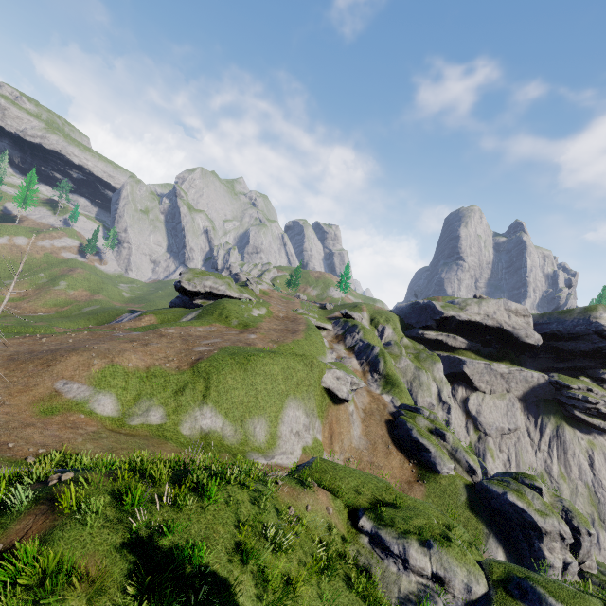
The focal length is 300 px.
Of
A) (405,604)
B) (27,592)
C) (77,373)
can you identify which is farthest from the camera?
(77,373)

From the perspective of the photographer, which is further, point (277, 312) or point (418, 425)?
point (277, 312)

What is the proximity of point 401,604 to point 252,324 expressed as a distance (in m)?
31.1

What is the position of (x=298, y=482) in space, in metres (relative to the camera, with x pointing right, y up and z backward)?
(-0.20, -8.27, -13.96)

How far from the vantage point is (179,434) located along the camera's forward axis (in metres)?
20.0

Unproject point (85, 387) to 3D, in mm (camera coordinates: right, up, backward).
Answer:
(-13884, -5415, -19359)

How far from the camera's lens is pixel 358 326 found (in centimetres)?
5141

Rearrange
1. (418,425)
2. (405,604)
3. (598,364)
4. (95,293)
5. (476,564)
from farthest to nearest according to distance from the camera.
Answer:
(95,293) > (598,364) > (418,425) > (476,564) > (405,604)

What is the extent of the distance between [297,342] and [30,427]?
24.6 metres

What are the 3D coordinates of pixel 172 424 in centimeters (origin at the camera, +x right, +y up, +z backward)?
(-877, -819, -2041)

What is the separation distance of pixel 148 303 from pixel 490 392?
251 ft

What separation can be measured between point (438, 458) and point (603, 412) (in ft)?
157

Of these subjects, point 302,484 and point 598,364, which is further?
point 598,364

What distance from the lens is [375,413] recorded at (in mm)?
32469

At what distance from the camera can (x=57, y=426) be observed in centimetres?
1598

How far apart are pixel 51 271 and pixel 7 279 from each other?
898 centimetres

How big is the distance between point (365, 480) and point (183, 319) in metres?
33.1

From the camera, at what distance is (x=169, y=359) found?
2516 cm

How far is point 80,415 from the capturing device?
17.6m

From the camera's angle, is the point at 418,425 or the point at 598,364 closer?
the point at 418,425

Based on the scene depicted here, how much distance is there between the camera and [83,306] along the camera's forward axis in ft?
218

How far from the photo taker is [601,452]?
52.3 metres

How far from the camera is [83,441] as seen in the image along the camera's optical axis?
611 inches
